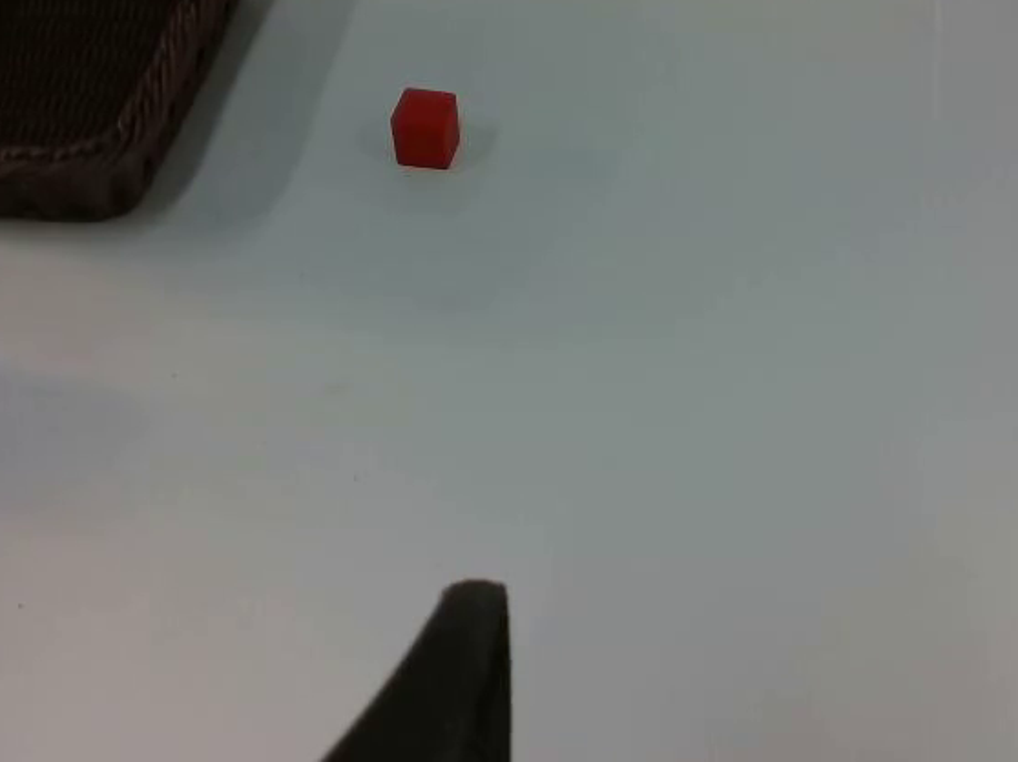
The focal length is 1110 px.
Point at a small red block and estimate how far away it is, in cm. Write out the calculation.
Position in the image: (425, 124)
Edge pixels: (425, 90), (425, 166)
Apparent size = 166 - 90 = 76 px
True size: about 4.0 cm
Distance from the camera = focal length * true size / apparent size = 1110 * 4.0 / 76 = 58.4 cm
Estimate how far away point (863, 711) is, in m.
0.40
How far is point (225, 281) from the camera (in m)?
0.54
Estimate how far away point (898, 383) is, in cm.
49.9
